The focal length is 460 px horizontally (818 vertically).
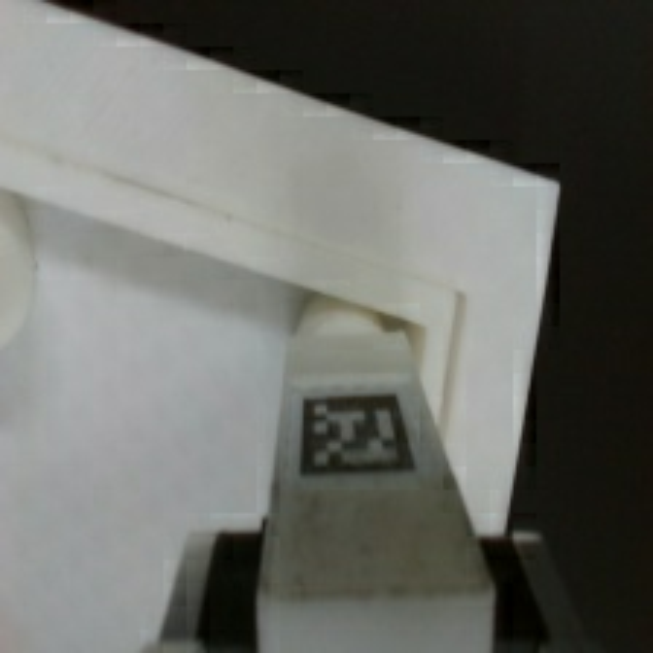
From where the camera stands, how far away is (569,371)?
0.155 meters

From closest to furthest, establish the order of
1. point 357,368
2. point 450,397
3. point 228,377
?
1. point 357,368
2. point 450,397
3. point 228,377

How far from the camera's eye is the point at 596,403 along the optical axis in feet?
0.513

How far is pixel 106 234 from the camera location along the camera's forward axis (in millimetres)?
139

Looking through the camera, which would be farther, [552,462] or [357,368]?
[552,462]

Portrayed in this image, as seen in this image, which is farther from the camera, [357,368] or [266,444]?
[266,444]

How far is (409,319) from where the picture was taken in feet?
0.396

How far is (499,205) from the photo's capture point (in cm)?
11.7

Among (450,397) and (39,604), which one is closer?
(450,397)

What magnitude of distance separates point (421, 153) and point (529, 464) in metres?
0.082

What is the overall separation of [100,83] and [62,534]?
91mm

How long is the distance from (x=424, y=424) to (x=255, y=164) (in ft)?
0.186

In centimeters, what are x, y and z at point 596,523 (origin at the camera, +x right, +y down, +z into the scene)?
(9.3, 4.0, 16.3)

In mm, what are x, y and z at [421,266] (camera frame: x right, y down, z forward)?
(23, -8, 119)

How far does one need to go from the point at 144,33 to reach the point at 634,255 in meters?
0.158

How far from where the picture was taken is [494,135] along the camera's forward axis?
0.143 meters

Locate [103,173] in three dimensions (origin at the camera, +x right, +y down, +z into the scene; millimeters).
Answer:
(-55, -20, 112)

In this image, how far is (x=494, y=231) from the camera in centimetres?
11.8

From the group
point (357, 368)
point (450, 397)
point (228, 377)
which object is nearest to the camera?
point (357, 368)

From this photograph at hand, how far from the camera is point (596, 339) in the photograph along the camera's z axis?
0.153 m

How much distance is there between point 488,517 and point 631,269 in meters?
0.071

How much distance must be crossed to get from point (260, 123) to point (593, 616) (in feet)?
0.503

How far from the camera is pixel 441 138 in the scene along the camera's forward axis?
5.61 inches
